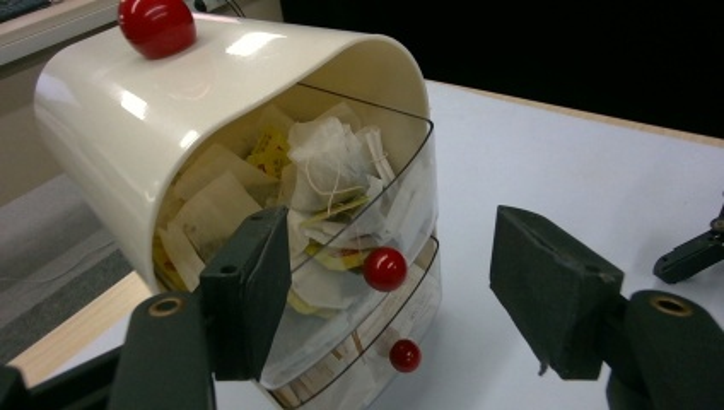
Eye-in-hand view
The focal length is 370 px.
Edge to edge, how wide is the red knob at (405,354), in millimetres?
approximately 16 millimetres
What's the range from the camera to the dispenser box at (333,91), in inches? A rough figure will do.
approximately 7 inches
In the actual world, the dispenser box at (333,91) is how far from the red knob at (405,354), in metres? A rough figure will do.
approximately 0.14 metres
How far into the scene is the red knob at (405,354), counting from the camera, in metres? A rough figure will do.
approximately 0.20 metres
